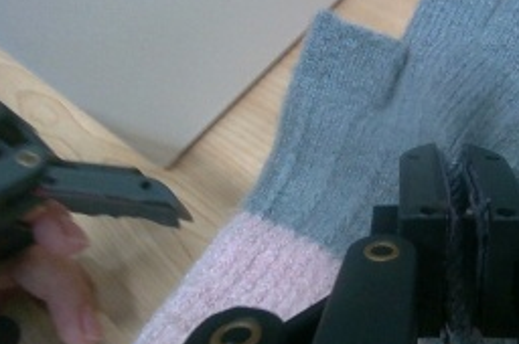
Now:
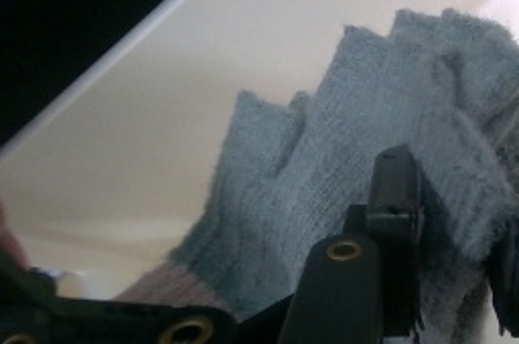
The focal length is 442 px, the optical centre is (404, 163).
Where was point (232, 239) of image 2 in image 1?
moved
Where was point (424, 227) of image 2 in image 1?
on the gripper
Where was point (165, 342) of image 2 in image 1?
on the gripper
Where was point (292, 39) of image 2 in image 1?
out of view
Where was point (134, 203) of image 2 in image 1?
out of view
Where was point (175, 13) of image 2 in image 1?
out of view
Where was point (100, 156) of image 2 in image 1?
out of view
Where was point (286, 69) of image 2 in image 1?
out of view
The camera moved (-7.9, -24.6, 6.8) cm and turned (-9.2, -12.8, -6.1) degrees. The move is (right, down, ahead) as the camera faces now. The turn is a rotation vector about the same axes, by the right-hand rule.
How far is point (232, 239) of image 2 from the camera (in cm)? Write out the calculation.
Same point in image 1: it moved, so can't triangulate
Estimated depth ≈ 13.2 cm
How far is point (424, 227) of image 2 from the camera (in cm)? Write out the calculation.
Same point in image 1: it moves with the camera, so can't triangulate
Estimated depth ≈ 8.9 cm
